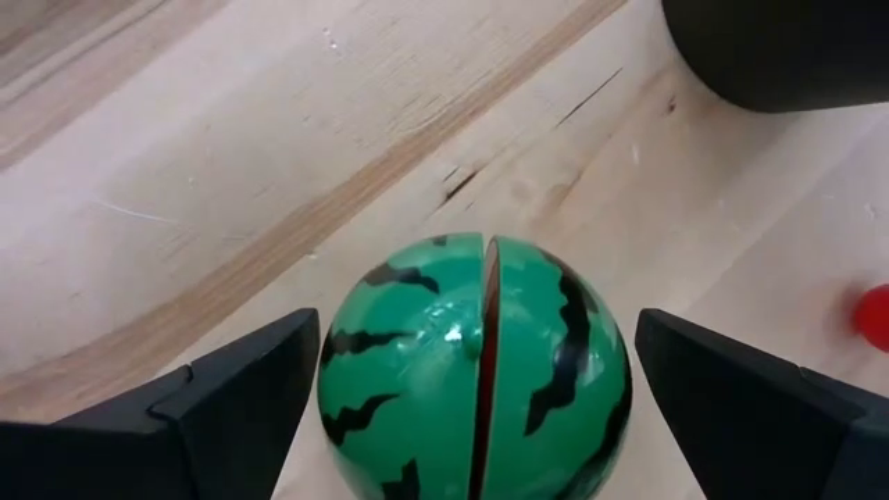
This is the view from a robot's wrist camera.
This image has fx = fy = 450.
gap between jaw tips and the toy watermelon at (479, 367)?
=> 3.5 centimetres
